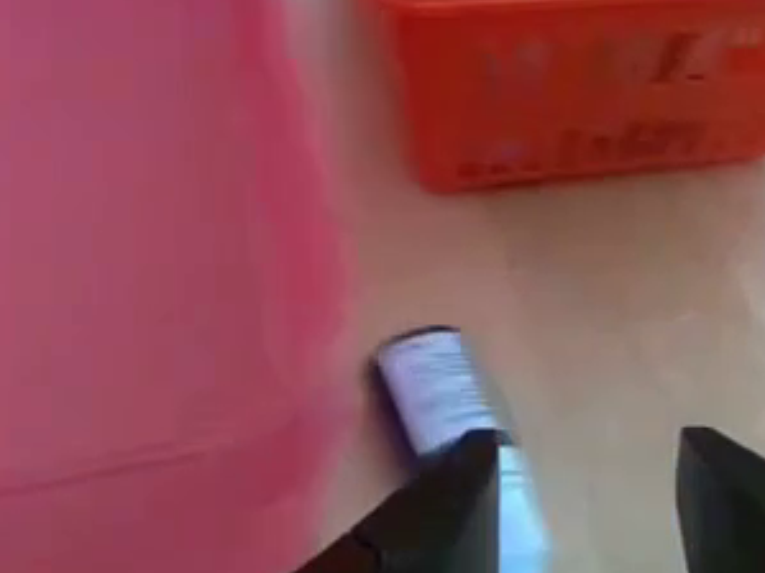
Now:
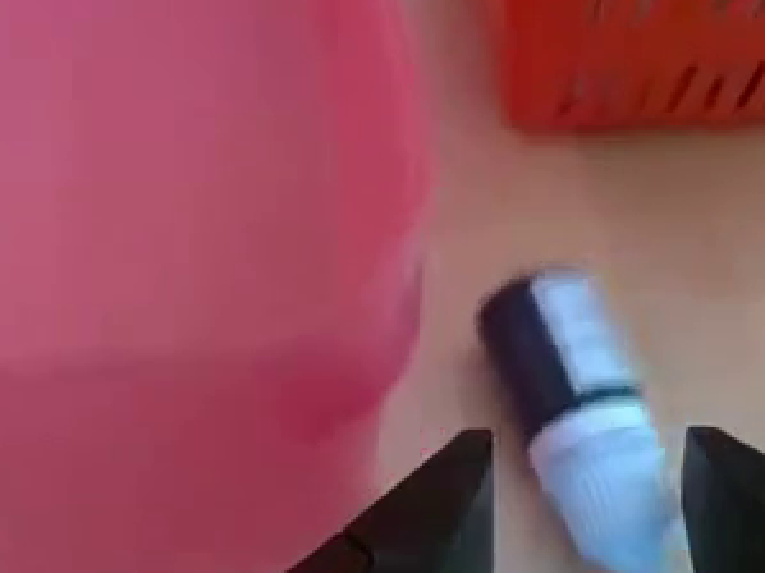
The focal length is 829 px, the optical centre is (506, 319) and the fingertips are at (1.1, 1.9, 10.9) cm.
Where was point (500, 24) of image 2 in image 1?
[402, 102]
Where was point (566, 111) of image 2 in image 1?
[466, 174]
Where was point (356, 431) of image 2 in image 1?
[284, 509]
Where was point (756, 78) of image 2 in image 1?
[633, 136]
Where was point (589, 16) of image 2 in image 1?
[480, 92]
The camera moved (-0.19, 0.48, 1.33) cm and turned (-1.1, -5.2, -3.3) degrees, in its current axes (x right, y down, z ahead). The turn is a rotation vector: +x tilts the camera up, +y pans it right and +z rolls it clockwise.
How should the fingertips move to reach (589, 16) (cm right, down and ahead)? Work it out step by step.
Same point in image 1: (480, 92)
Lens distortion: small
With the camera's turn undone = (480, 92) rotated by (1.1, 5.2, 3.3) degrees = (569, 75)
Parallax in y = 75 - 16 = 59 px
Pixels from centre = 75 - 319 = -244 px
Depth = (focal length * move down - pixels from centre * move ahead) / parallax = (829 * 0.48 - (-244) * 1.33) / 59 = (397.92 - (-324.52)) / 59 = 722.44 / 59 = 12.2 cm
Right of the camera = (x - centre x) * depth / focal length = (589 - 506) * 12.2 / 829 = 1.2 cm
Down from the camera = (y - centre y) * depth / focal length = (16 - 319) * 12.2 / 829 = -4.5 cm
From the fingertips = (right, down, depth) - fingertips = (1.2, -4.5, 12.2) - (1.1, 1.9, 10.9) = (0.1, -6.4, 1.3) cm
Would closing now pinch that exact spot? no
